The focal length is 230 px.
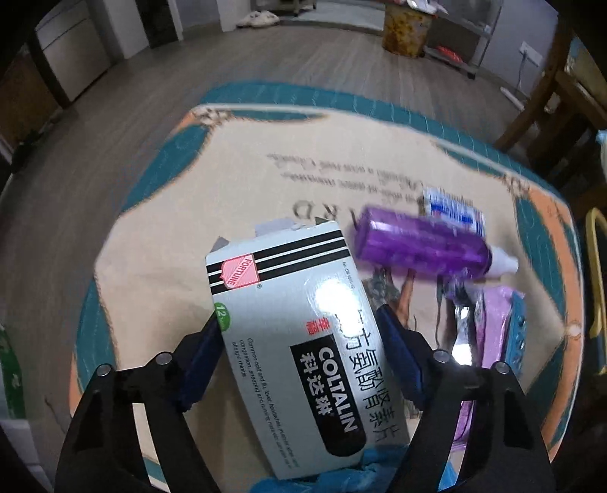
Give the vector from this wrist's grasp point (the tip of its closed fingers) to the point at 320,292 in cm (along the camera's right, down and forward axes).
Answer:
(0.7, -1.7, -3.1)

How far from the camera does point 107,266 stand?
0.139 m

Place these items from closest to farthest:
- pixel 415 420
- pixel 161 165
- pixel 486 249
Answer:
1. pixel 415 420
2. pixel 486 249
3. pixel 161 165

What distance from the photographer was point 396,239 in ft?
0.408

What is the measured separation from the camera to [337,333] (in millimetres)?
93

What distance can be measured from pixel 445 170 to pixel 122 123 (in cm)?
101.3

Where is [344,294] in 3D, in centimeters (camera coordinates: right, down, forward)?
(1.8, 1.9, 9.9)

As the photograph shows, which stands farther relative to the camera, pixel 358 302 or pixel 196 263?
pixel 196 263

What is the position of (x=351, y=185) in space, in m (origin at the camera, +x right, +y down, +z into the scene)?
(0.035, -0.048, 0.165)

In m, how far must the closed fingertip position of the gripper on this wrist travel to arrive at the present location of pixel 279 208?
0.071

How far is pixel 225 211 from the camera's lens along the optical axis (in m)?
0.156

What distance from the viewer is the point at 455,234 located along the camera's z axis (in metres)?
0.125

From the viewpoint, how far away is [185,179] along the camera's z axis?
16.6 cm

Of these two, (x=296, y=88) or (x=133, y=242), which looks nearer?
(x=133, y=242)

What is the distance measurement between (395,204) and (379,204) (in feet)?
0.042

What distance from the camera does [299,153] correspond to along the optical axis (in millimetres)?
175

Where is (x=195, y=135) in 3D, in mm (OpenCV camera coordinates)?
(-104, -110, 186)

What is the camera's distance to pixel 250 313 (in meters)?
0.097

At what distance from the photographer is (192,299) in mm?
133

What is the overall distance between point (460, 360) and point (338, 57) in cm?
103.2

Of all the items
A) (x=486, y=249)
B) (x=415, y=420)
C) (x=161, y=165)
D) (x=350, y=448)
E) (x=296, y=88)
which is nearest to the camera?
(x=350, y=448)

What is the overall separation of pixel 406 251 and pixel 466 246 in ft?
0.148

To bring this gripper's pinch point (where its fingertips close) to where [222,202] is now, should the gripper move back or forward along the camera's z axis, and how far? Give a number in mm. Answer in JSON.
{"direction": "forward", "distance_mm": 28}

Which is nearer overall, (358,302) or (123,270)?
(358,302)

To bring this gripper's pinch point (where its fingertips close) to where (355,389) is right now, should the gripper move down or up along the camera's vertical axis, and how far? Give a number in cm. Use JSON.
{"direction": "down", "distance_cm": 2.4}

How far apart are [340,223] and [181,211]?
0.117 metres

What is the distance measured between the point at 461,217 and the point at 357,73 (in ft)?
2.586
